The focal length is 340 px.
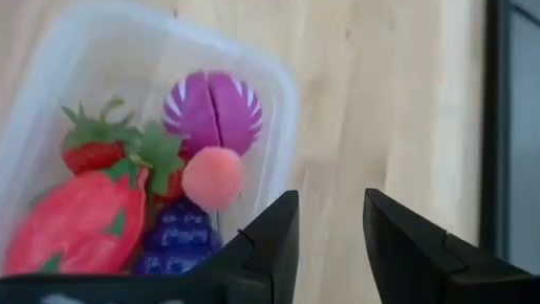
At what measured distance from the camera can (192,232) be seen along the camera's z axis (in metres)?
0.173

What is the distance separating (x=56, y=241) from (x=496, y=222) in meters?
0.332

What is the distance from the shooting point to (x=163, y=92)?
0.722 ft

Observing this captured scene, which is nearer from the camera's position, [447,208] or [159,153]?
[159,153]

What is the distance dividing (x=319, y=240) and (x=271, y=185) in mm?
54

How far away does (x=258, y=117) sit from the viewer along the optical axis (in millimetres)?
198

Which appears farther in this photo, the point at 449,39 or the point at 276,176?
the point at 449,39

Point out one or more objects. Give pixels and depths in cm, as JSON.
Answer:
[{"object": "big red fruit", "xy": [76, 221], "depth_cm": 14.3}, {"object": "strawberry", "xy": [92, 138], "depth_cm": 16.6}, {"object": "pink ball", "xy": [215, 177], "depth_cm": 17.6}]

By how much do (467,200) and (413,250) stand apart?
11.19 inches

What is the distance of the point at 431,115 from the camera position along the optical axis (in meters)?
0.303

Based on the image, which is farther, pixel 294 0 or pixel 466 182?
pixel 466 182

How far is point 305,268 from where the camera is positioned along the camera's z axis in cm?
23.7

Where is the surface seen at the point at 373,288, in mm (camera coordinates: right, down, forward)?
(79, 104, 254)

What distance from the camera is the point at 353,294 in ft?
0.812

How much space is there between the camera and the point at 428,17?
0.323m

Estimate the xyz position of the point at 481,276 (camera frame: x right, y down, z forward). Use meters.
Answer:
(0.035, 0.021, 0.054)

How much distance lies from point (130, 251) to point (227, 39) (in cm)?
15.2

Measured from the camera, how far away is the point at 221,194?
175mm
